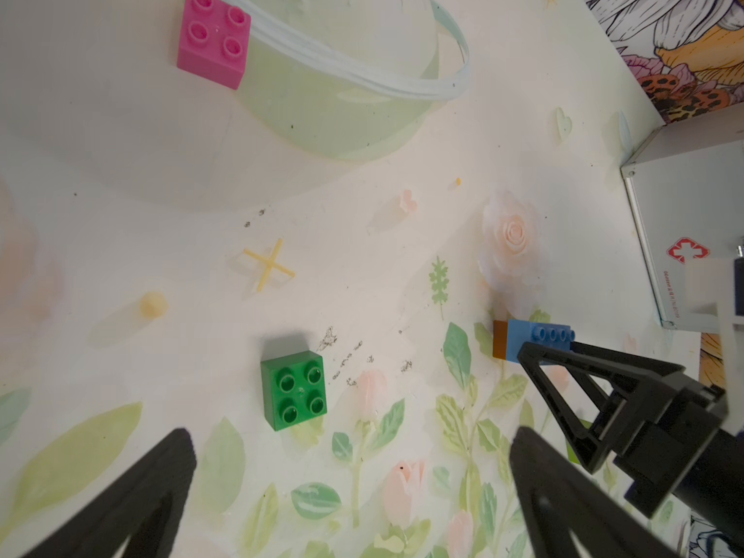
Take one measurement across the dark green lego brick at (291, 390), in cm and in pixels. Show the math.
Actual size ~ 3.4 cm
Endpoints: (263, 395), (324, 385)
Size in pixels = sqrt((324 - 263)**2 + (395 - 385)**2) = 62 px
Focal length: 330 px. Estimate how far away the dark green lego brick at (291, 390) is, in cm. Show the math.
Depth = focal length * actual size / size in pixels = 330 * 3.4 / 62 = 18.1 cm
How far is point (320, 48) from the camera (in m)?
0.220
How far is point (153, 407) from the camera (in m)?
0.164
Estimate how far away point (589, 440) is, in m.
0.206
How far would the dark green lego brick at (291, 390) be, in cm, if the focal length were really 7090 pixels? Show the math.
Depth = focal length * actual size / size in pixels = 7090 * 3.4 / 62 = 388.8 cm
